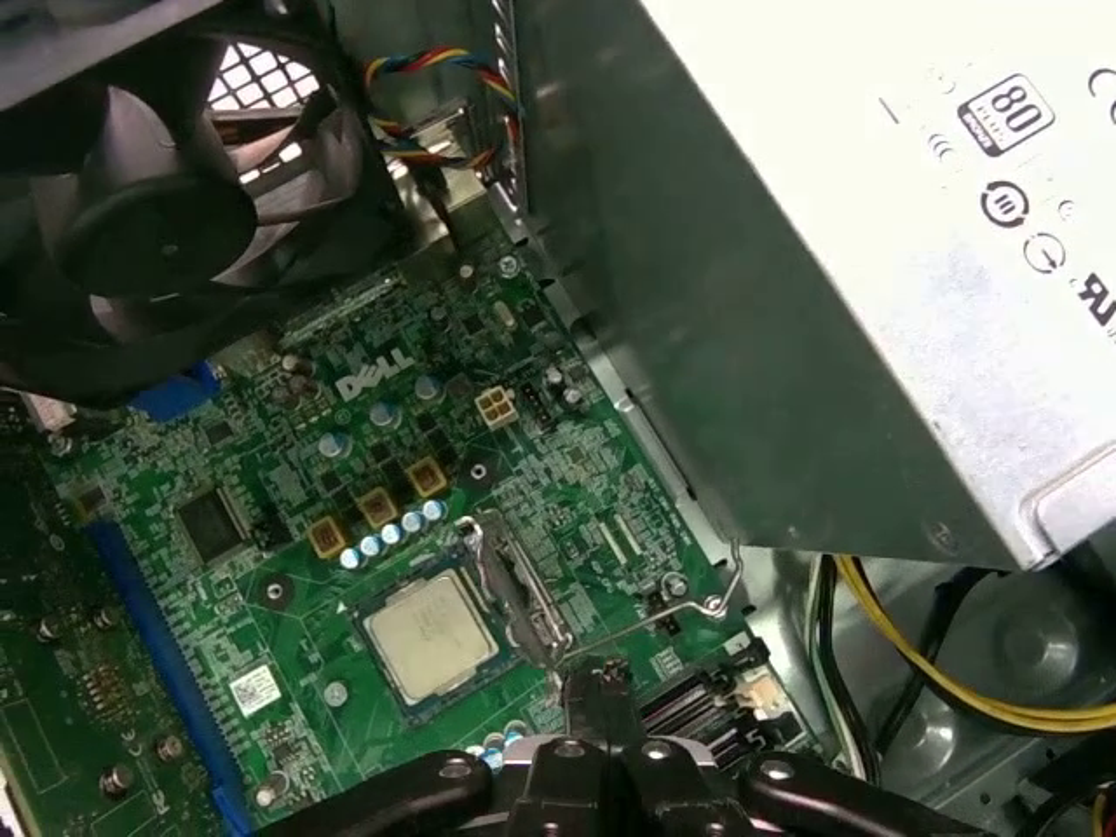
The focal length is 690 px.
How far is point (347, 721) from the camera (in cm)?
21.6
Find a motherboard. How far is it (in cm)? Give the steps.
Position in the image: (361, 553)
Opposite edges: (124, 693), (617, 410)
Size in pixels = √((617 - 124)² + (693 - 410)²) = 568 px
Real size ≈ 16.7 cm
Depth = focal length · real size / size in pixels = 690 · 16.7 / 568 = 20.3 cm
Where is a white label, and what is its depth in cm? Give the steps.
Position in the image: (253, 689)
Opposite edges: (237, 700), (274, 680)
Size in pixels = √((274 - 237)² + (700 - 680)²) = 42 px
Real size ≈ 1.3 cm
Depth = focal length · real size / size in pixels = 690 · 1.3 / 42 = 21.4 cm
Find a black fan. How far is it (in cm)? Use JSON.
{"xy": [142, 257], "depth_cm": 13.4}
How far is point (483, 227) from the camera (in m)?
0.236
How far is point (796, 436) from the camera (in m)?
0.129
